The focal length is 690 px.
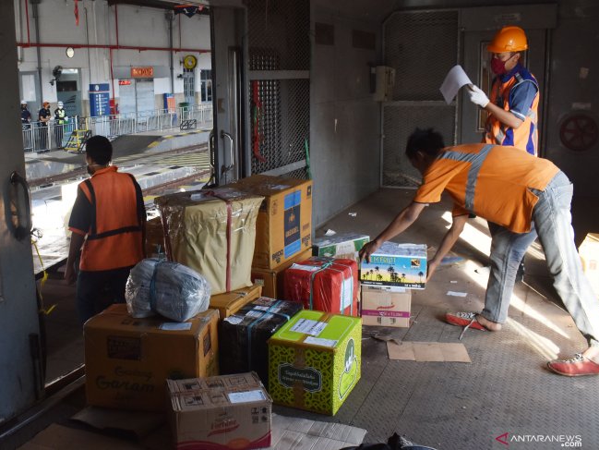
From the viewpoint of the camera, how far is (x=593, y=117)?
9.87 metres

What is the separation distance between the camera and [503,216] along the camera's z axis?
4310mm

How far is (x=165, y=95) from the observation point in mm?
26419

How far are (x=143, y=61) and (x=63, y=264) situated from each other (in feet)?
60.3

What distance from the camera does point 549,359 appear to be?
178 inches

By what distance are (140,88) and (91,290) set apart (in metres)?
21.4

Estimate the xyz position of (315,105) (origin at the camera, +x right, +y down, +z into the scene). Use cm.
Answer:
(18, -134, 780)

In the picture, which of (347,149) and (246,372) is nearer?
(246,372)

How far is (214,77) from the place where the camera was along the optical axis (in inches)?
225

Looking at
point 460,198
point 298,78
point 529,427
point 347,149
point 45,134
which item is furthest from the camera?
point 45,134

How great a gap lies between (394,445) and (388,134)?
8796 millimetres

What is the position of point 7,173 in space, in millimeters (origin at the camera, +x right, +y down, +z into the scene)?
(-1531, -271, 3618)

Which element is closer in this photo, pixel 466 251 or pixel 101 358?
pixel 101 358

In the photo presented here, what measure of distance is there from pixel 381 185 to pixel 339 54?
3.08 metres

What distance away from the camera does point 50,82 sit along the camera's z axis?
20147 millimetres

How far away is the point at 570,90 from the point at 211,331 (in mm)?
7871

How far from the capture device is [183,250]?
3.93 metres

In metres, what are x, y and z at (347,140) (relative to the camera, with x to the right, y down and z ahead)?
(0.63, -1.10, 9.11)

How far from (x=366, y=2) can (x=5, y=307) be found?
22.2 feet

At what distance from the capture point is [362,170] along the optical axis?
394 inches

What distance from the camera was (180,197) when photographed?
4.17 meters

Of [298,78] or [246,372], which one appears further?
[298,78]

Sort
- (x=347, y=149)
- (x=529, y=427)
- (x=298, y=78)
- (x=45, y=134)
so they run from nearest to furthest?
(x=529, y=427)
(x=298, y=78)
(x=347, y=149)
(x=45, y=134)
